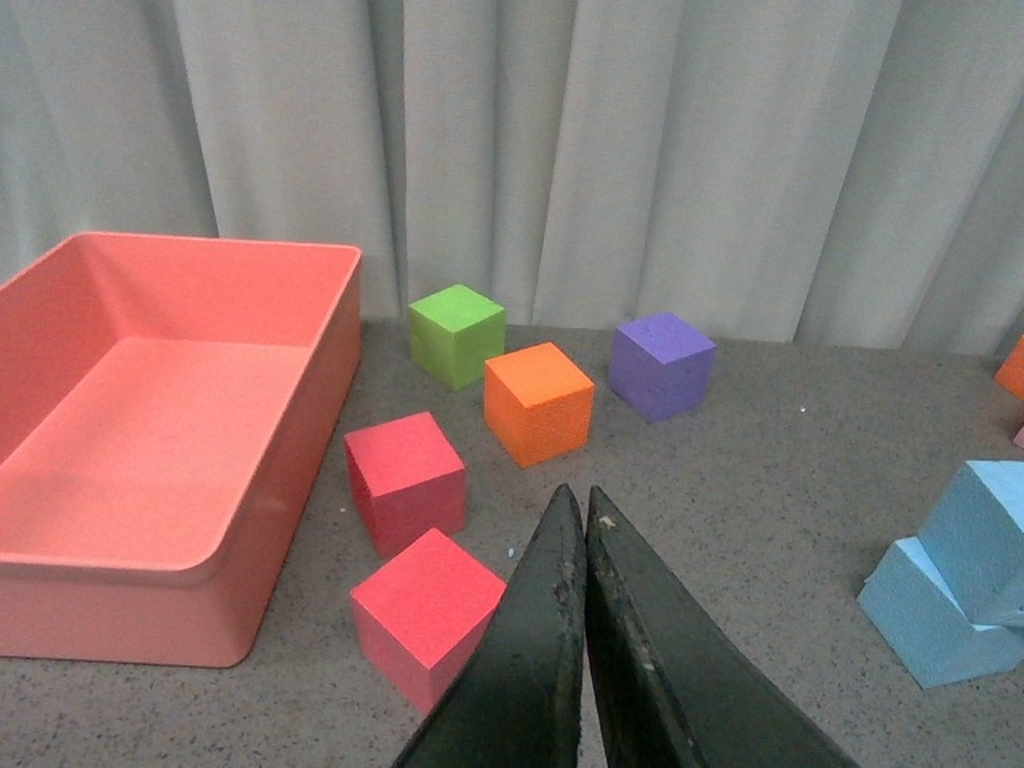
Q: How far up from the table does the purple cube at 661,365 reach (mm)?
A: 64 mm.
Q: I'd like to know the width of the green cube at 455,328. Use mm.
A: 81 mm.
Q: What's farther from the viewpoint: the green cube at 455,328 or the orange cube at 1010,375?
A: The orange cube.
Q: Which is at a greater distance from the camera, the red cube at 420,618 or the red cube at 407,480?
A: The red cube at 407,480.
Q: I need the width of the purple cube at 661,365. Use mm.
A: 94 mm.
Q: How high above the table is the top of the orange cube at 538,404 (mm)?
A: 62 mm.
